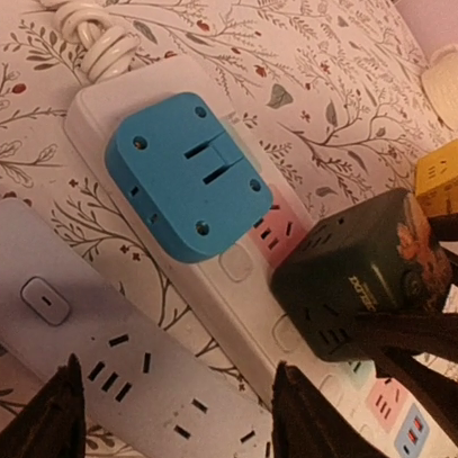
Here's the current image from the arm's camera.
Operator: Robot, how far forward along the gripper's axis is the white socket strip at (224, 288) from your fingertips?
(A) 6 centimeters (B) 15 centimeters (C) 24 centimeters (D) 10 centimeters
Robot: (A)
Operator: What distance along the pointing axis separates the jaws from the blue plug at (174, 162)?
(A) 3 centimeters (B) 5 centimeters (C) 8 centimeters
Robot: (C)
Operator: Exercise: find the lateral displacement from the fingertips to the yellow cube.
(A) 25 centimeters left (B) 25 centimeters right
Robot: (B)
Operator: Is the tool tip left of the white socket strip at (224, 288)?
(A) No (B) Yes
Robot: (B)
Operator: remaining end effector advance to the yellow cube?
(A) 32 centimeters (B) 13 centimeters (C) 50 centimeters (D) 21 centimeters
Robot: (D)
Operator: How much up or down, in tool terms, separates the jaws' aim from the blue plug at (174, 162)?
(A) 3 centimeters down (B) 3 centimeters up
Robot: (B)
